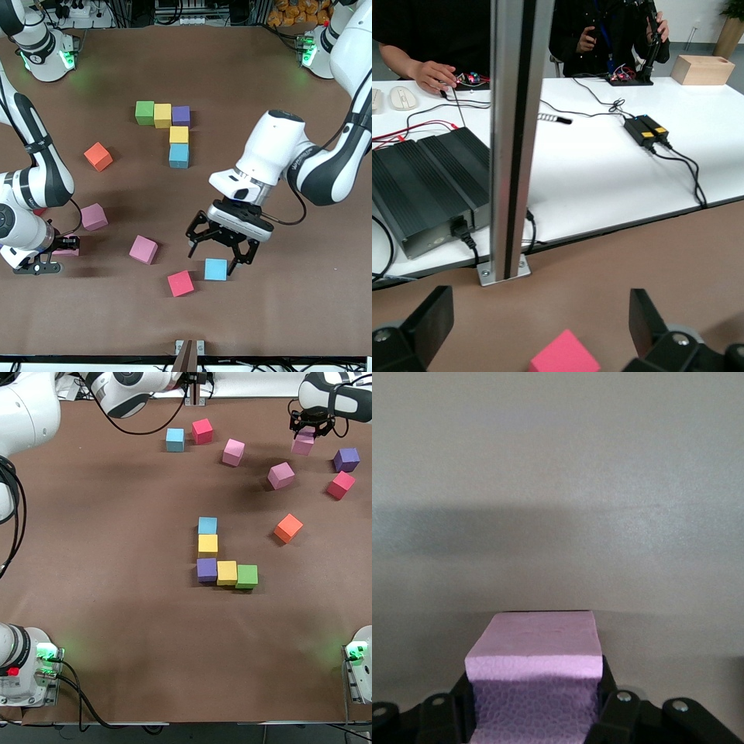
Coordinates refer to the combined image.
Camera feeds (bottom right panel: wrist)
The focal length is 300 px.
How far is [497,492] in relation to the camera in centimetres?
18.2

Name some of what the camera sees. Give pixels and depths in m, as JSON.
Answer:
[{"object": "pink block", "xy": [535, 650], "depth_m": 0.129}]

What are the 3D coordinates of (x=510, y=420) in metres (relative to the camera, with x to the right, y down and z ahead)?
(-0.028, -0.081, 0.177)

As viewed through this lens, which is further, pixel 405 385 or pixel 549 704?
pixel 405 385

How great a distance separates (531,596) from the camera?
0.621ft

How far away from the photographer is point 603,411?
0.176m

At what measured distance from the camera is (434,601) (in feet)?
0.626

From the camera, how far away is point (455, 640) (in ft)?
0.634

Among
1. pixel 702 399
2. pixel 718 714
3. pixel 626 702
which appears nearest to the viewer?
pixel 626 702

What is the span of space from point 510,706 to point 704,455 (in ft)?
0.562

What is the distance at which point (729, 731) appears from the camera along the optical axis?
3.63 inches

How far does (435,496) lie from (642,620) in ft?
0.495

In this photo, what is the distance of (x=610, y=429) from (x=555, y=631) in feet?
0.394

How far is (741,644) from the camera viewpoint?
0.622ft

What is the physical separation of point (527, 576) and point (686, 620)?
10.5 cm

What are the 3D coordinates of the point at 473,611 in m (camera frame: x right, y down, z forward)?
(-0.054, 0.034, 0.191)

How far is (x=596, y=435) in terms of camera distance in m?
0.177

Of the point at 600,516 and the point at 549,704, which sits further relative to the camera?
the point at 600,516
